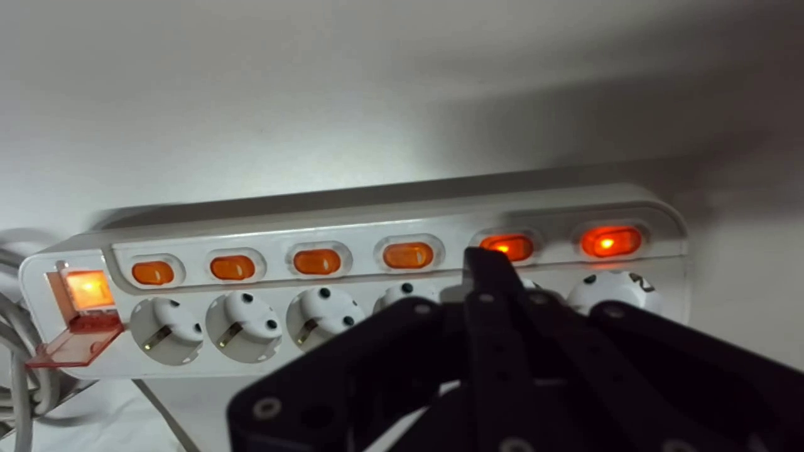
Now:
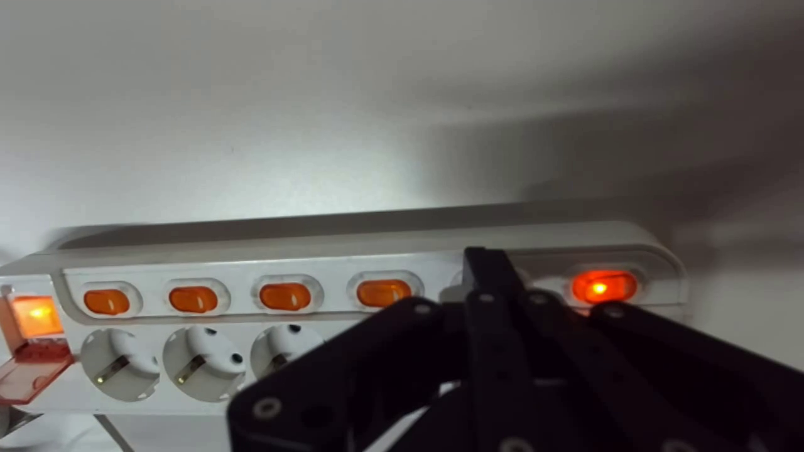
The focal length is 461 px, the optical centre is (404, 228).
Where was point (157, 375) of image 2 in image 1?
[198, 342]
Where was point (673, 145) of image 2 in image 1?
[672, 111]
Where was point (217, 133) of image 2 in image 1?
[247, 115]
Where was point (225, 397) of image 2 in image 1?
[262, 358]
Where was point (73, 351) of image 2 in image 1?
[122, 320]
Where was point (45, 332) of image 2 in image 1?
[96, 304]
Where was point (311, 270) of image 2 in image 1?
[340, 237]
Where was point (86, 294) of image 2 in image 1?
[134, 266]
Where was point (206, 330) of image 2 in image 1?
[243, 297]
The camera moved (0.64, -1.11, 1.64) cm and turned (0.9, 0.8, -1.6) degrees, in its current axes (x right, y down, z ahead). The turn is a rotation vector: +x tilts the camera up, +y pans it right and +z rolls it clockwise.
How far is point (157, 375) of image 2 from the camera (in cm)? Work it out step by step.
Same point in image 1: (198, 342)
Lens distortion: small
Corrected for the turn = (198, 342) rotated by (-0.9, -0.8, 1.6) degrees = (186, 345)
Shift in y = 345 − 375 = -30 px
Pixels from centre = 345 − 228 = 117 px
Depth = (focal length × move down − pixels from centre × move ahead) / shift = (461 × (-1.11) − 117 × 1.64) / (-30) = (-511.71 − 191.88) / (-30) = -703.59 / (-30) = 23.5 cm
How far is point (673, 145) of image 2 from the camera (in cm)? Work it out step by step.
Same point in image 1: (672, 111)
Lens distortion: small
Corrected for the turn = (672, 111) rotated by (-0.9, -0.8, 1.6) degrees = (666, 127)
Shift in y = 127 − 145 = -18 px
Pixels from centre = 127 − 228 = -101 px
Depth = (focal length × move down − pixels from centre × move ahead) / shift = (461 × (-1.11) − (-101) × 1.64) / (-18) = (-511.71 − (-165.64)) / (-18) = -346.07 / (-18) = 19.2 cm
